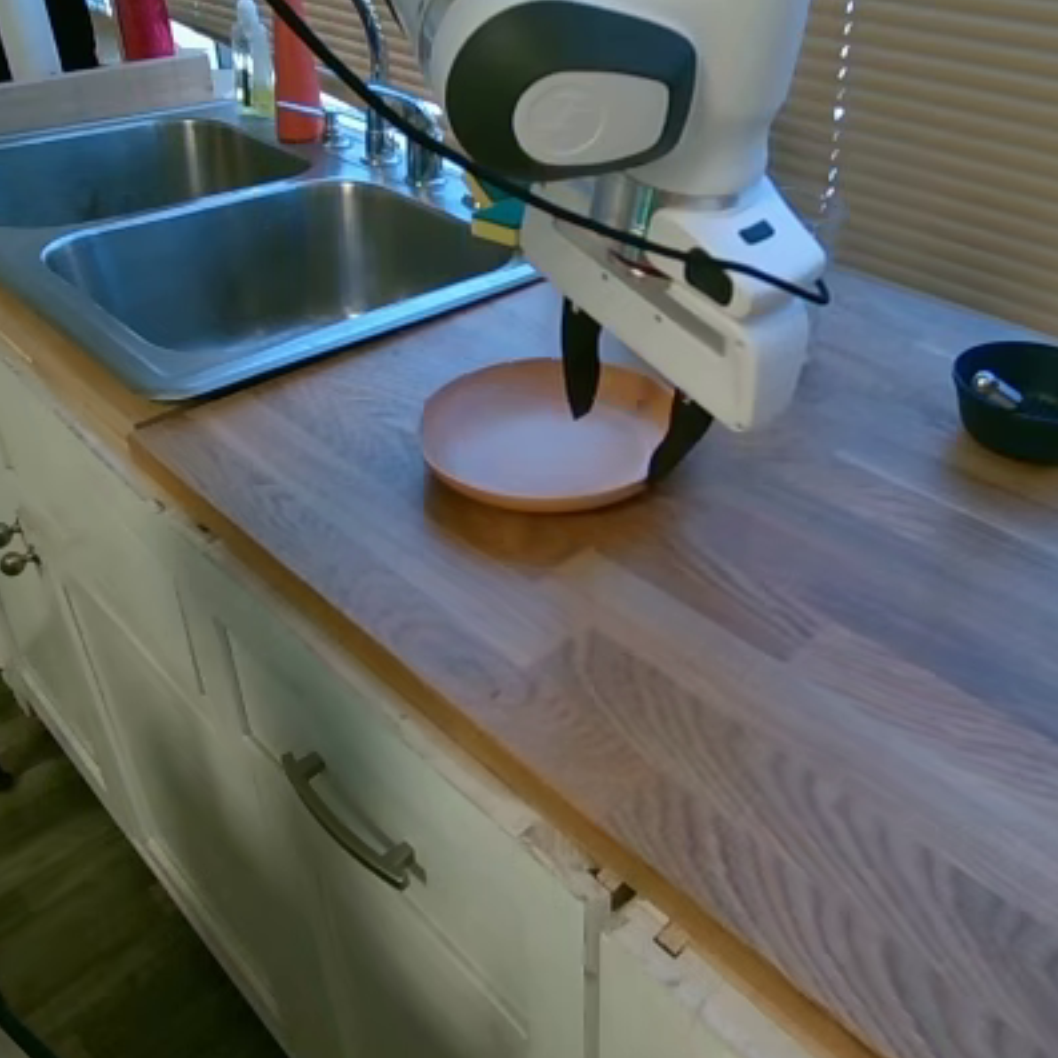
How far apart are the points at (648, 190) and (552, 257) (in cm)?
13.1
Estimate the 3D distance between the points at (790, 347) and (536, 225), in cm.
18.3
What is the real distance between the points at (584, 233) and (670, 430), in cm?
12.6
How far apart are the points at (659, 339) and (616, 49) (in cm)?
19.4
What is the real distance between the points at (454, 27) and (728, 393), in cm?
23.4
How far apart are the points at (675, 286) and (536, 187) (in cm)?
11.6
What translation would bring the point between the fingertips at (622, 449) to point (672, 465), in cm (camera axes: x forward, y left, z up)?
-5.3, -2.9, -0.9
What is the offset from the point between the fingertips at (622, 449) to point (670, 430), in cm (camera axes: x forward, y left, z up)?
-6.5, -2.7, 1.2
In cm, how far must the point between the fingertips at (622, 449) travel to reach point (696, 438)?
7.9
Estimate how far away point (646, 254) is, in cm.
53.4
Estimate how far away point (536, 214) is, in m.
0.626
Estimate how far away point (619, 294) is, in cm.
59.9
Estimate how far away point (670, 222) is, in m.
0.515
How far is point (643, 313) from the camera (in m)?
0.590
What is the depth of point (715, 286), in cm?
51.7
